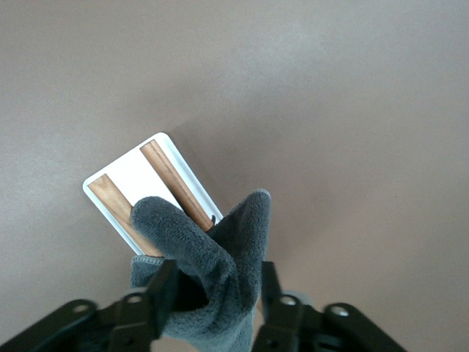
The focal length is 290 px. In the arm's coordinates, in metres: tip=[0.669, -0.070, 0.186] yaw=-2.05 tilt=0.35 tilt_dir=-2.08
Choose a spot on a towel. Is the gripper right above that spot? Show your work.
Towel: at (218, 260)
Going straight down, the gripper lands at: (219, 286)
Gap right in the image: about -0.002 m
Gap up in the image: about 0.019 m
Image right, in the arm's axes = (cos(yaw), sin(yaw)) = (cos(-2.05), sin(-2.05)) = (-0.461, -0.887)
Image up, in the arm's axes = (-sin(yaw), cos(yaw)) = (0.887, -0.461)
Move = gap right * image right + gap up * image up = -0.002 * (-0.461, -0.887) + 0.019 * (0.887, -0.461) = (0.018, -0.007) m
New position = tip + move = (0.669, -0.070) + (0.018, -0.007) = (0.687, -0.077) m
Length of the move = sqrt(0.018^2 + (-0.007)^2) = 0.019 m
Lined up (within 0.02 m)? 0.019 < 0.02, so yes
